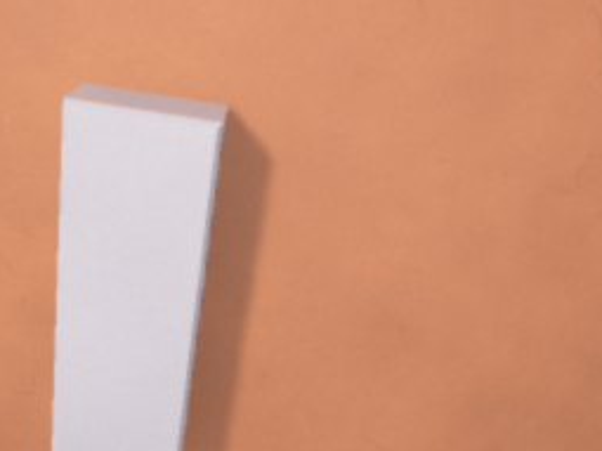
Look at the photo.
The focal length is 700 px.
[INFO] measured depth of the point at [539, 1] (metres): 0.193
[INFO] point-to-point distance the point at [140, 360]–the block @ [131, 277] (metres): 0.027
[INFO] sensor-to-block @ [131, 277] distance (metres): 0.192
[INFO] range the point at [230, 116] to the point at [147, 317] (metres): 0.062
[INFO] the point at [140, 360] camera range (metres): 0.202
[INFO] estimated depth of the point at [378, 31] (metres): 0.194
